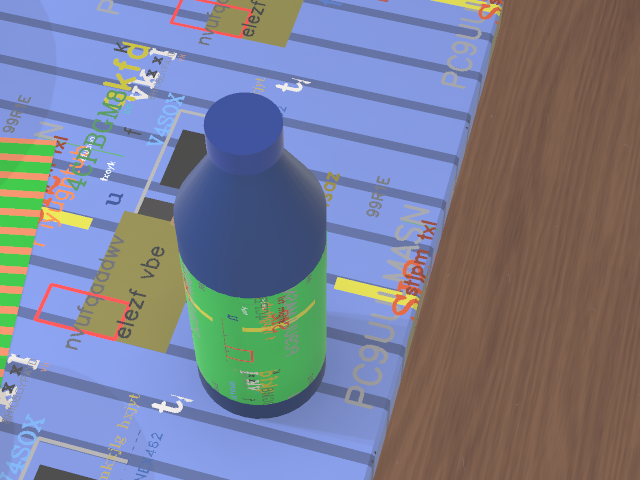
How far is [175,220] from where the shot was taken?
0.56 meters

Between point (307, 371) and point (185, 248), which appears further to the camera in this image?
point (307, 371)

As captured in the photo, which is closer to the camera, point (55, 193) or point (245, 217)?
point (245, 217)

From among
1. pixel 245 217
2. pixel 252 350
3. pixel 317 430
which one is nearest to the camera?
pixel 245 217

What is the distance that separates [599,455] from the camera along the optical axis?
158.2 cm

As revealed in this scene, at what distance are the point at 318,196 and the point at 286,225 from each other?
25 millimetres

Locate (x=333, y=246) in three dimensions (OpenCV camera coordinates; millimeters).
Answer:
(7, 3, 710)

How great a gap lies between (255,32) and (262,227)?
0.28m

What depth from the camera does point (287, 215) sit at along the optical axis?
1.772 feet

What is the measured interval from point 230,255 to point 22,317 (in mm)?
186

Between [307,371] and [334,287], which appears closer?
[307,371]

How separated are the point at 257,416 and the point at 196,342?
5.3 cm

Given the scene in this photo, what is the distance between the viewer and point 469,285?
170.9 centimetres

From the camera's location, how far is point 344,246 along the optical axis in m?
0.71

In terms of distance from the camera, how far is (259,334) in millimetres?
588

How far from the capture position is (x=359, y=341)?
67.9cm

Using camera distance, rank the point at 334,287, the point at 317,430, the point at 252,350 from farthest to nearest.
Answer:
the point at 334,287
the point at 317,430
the point at 252,350

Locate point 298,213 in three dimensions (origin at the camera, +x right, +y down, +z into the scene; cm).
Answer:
(-0.9, -1.1, 54.4)

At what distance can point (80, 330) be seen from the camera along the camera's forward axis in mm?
683

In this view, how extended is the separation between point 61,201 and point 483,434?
37.89 inches

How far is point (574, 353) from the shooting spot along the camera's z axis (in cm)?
165.6

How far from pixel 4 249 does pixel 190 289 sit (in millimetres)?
166

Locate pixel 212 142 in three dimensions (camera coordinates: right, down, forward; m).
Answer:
(-0.040, -0.036, 0.512)
